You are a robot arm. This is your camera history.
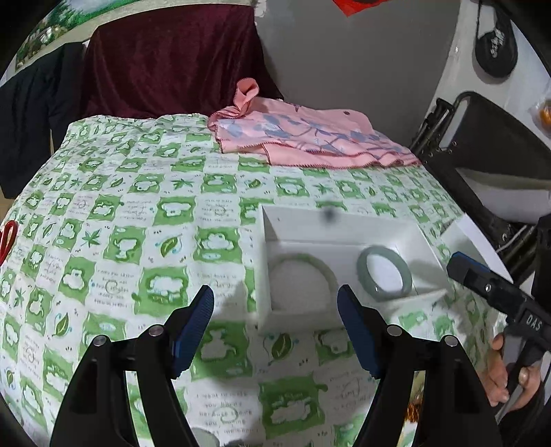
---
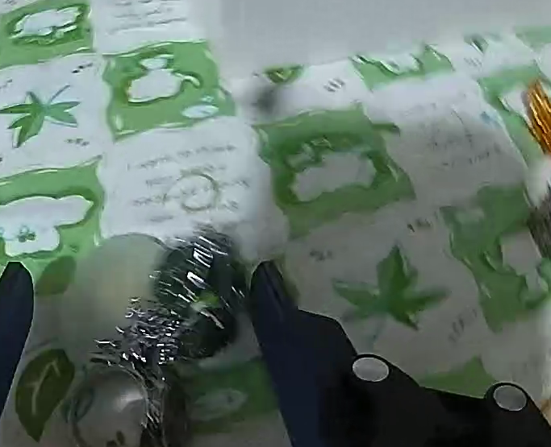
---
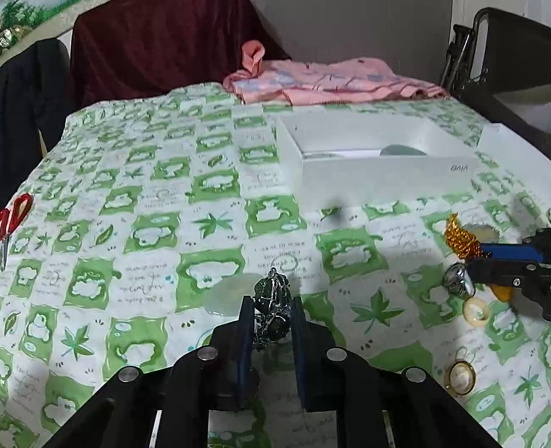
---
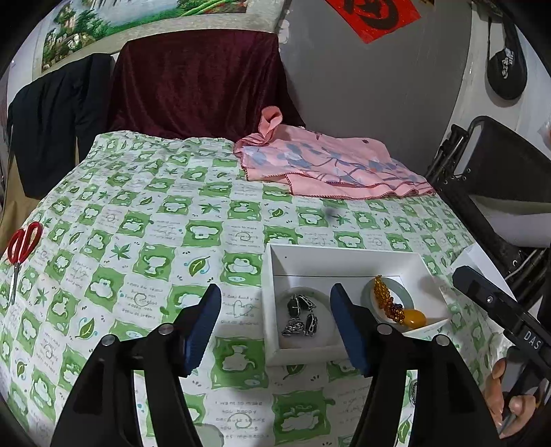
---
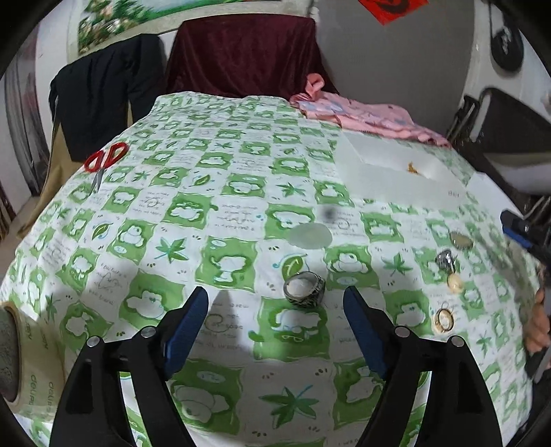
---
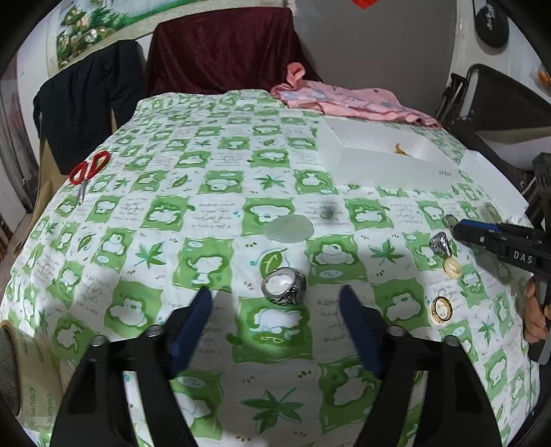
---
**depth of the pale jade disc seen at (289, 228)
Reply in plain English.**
It's 16.8 cm away.

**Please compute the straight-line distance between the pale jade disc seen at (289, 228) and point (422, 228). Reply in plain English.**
Best guess: 13.7 cm.

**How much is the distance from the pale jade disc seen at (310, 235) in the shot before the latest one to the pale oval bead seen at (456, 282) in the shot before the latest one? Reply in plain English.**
15.9 cm

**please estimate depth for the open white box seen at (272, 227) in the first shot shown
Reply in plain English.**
Roughly 18.8 cm from the viewpoint.

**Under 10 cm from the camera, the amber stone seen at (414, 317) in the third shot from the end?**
no

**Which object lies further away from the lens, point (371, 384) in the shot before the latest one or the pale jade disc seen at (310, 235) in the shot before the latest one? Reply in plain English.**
That's the pale jade disc seen at (310, 235) in the shot before the latest one.

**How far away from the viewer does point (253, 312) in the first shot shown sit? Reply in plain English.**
The depth is 15.5 cm.

